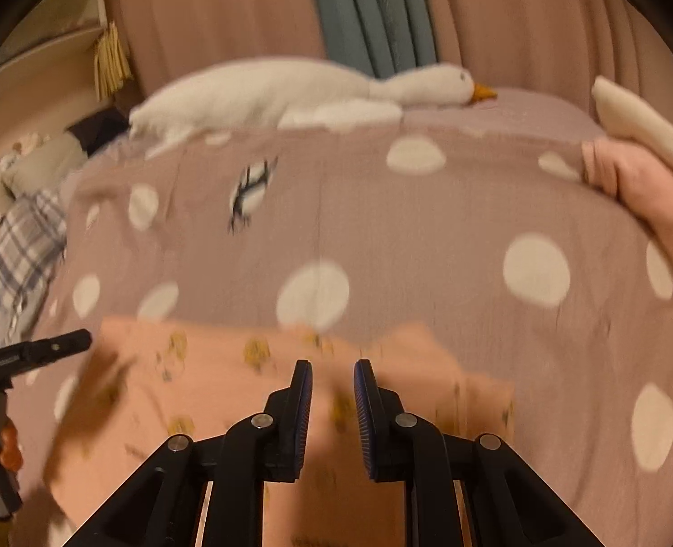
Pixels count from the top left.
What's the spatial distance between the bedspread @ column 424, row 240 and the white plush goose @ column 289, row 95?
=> 39.8 cm
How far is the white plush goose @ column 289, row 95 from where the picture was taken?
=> 44.5 cm
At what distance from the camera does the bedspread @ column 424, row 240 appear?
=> 25.8 cm
